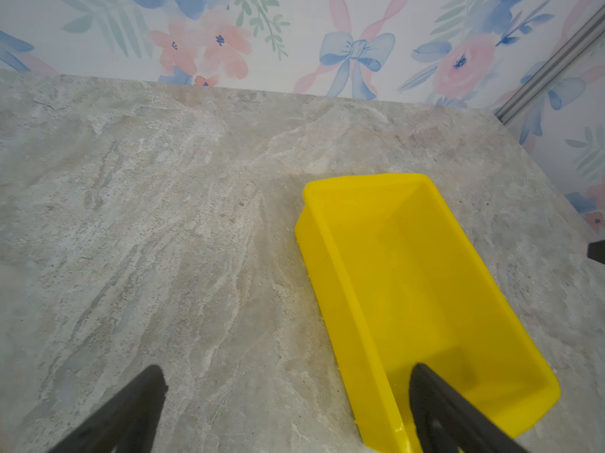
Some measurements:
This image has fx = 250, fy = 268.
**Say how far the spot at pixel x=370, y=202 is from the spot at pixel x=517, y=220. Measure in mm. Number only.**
337

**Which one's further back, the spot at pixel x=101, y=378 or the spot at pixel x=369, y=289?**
spot at pixel x=369, y=289

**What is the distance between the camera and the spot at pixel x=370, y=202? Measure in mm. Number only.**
328

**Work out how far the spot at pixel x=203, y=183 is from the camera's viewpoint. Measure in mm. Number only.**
318

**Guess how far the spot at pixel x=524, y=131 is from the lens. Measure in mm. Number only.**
699

